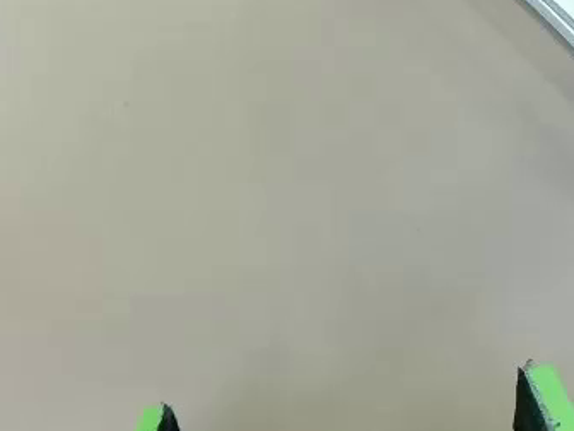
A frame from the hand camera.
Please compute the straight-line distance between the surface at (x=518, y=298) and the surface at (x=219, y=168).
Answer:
About 0.135 meters
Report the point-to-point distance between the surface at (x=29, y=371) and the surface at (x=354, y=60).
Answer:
About 0.209 meters
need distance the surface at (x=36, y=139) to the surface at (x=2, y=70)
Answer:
About 0.048 meters
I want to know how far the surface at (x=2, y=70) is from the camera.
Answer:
About 0.298 meters
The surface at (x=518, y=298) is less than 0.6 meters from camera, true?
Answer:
Yes
